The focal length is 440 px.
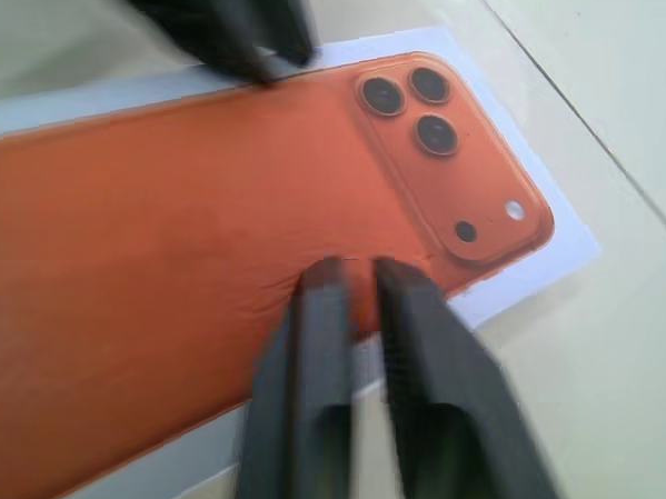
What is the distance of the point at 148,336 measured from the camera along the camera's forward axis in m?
0.085

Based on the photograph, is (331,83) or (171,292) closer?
(171,292)

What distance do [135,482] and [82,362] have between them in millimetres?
24

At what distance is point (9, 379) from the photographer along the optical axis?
0.254 ft

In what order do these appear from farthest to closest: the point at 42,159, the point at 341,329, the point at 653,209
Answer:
the point at 653,209
the point at 42,159
the point at 341,329

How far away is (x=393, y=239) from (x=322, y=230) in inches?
0.76

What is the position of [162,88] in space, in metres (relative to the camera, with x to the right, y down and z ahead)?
(-0.044, -0.042, 0.112)

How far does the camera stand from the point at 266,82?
13.7cm

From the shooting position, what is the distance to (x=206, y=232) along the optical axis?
0.321 ft

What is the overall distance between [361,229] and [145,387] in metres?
0.061

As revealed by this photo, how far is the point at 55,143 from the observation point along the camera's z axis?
0.313 ft

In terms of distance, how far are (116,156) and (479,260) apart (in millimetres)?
97

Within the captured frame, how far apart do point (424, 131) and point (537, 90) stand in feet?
0.400

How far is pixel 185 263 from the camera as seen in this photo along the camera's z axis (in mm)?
93

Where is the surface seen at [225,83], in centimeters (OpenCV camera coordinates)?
(-3.0, -4.6, 12.0)

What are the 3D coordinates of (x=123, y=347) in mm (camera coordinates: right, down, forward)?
(-40, 19, 84)

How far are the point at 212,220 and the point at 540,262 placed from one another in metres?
0.102

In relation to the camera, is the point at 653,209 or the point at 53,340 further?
the point at 653,209

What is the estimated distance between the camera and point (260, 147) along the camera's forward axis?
0.112m

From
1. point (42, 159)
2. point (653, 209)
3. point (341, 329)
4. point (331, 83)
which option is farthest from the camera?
point (653, 209)

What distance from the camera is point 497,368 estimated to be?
6.6cm

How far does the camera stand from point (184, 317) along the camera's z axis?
8.9cm

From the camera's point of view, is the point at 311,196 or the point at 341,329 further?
the point at 311,196
